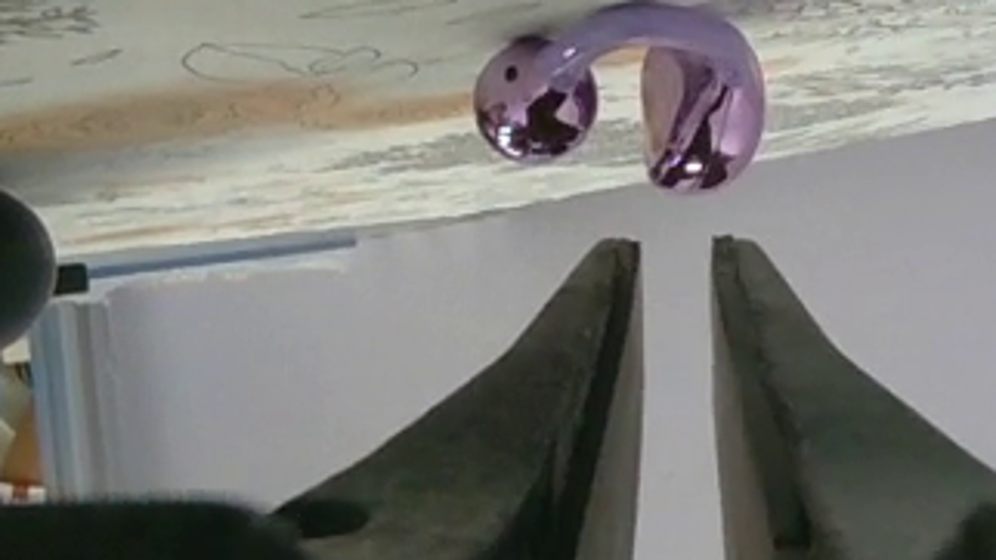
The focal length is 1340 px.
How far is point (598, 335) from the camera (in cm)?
10.6
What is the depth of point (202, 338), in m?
0.711
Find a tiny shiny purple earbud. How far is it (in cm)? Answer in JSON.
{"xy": [700, 69], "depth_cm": 13.9}
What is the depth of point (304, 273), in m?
0.678
